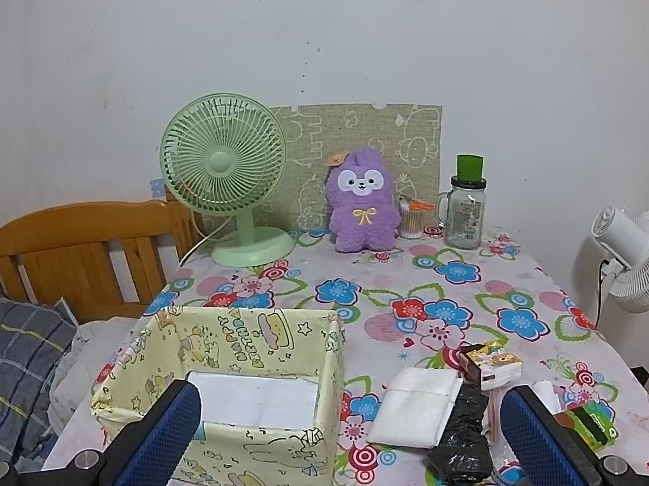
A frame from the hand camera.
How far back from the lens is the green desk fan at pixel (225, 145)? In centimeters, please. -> 52.7
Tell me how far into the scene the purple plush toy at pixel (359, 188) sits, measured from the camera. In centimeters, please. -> 69.6
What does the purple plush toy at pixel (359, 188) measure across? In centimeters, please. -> 12.7
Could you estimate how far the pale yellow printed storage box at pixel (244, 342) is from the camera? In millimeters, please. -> 365
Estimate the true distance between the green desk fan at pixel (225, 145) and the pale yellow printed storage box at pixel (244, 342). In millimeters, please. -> 334
